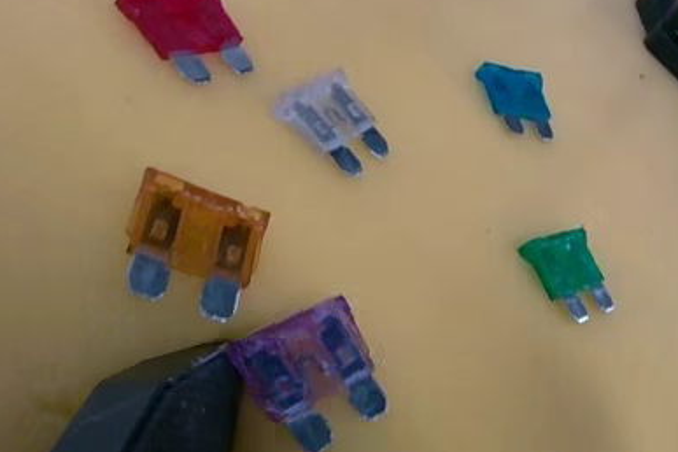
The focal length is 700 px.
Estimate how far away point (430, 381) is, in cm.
11.0
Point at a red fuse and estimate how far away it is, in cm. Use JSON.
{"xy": [179, 16], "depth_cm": 11.8}
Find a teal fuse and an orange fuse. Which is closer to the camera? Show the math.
Teal fuse: at (561, 258), depth ≈ 13.9 cm
Orange fuse: at (191, 230), depth ≈ 9.9 cm
Comparison: 9.9 < 13.9
Closer to the camera: orange fuse
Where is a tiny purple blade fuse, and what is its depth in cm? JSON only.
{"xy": [307, 358], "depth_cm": 9.9}
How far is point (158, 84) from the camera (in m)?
0.112
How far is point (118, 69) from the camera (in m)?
0.110
